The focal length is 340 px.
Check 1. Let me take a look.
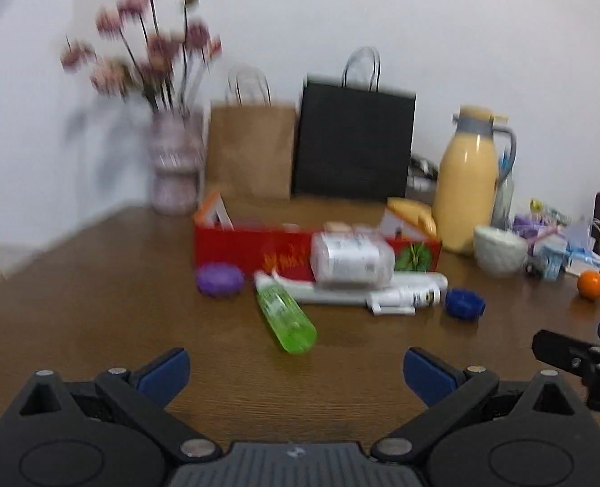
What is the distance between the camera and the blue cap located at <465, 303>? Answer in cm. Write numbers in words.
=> thirty-six centimetres
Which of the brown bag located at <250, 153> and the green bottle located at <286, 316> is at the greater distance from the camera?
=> the brown bag
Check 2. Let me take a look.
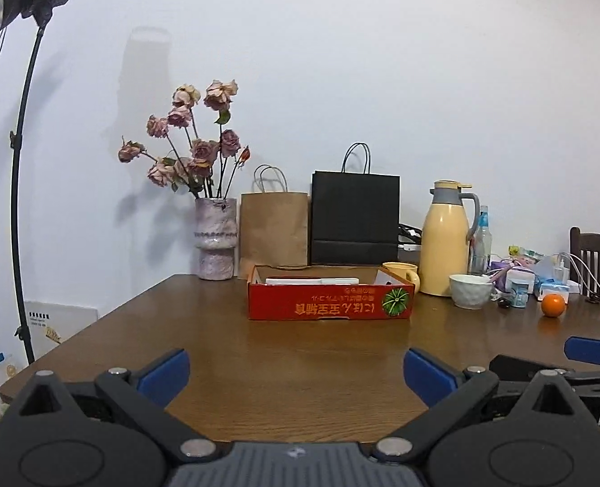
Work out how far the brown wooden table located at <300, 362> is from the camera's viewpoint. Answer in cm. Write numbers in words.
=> forty-four centimetres
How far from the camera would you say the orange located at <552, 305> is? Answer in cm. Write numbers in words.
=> sixty-two centimetres
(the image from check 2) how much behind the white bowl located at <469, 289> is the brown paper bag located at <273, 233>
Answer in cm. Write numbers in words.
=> twenty-nine centimetres
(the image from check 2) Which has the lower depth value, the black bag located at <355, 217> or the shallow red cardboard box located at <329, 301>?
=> the shallow red cardboard box
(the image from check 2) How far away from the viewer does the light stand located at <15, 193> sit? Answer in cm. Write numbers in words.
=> sixty-nine centimetres
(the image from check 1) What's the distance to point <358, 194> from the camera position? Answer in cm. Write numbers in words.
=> seventy-four centimetres
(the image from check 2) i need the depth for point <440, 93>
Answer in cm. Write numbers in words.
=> one hundred one centimetres
